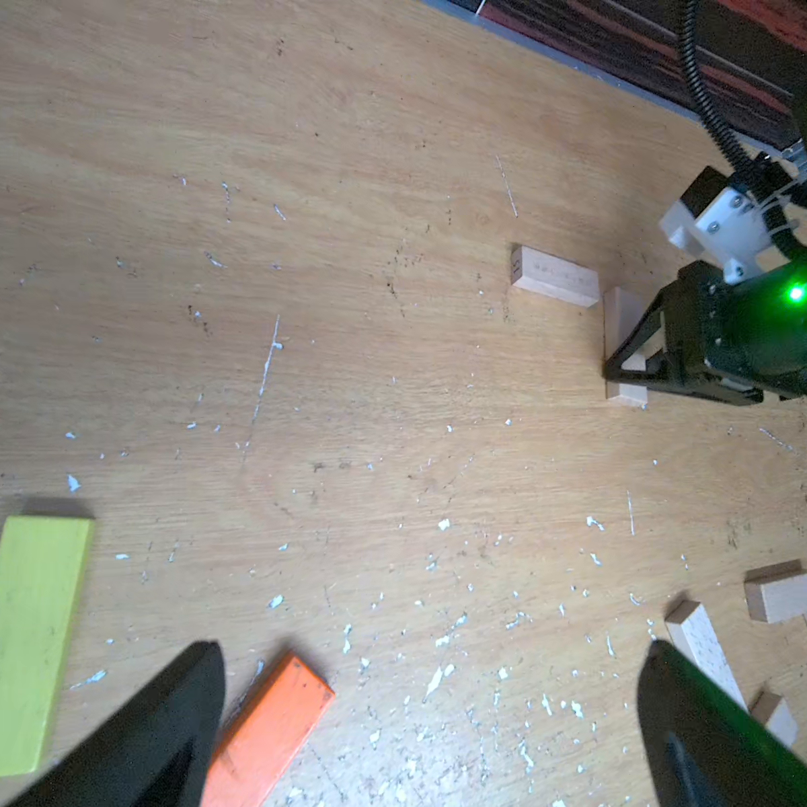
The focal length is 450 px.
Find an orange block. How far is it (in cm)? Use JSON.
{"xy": [273, 727], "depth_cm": 20.9}
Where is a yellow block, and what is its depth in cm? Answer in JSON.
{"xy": [22, 637], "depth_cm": 18.0}
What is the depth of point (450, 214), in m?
0.335
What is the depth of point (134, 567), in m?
0.210
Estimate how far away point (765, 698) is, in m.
0.365
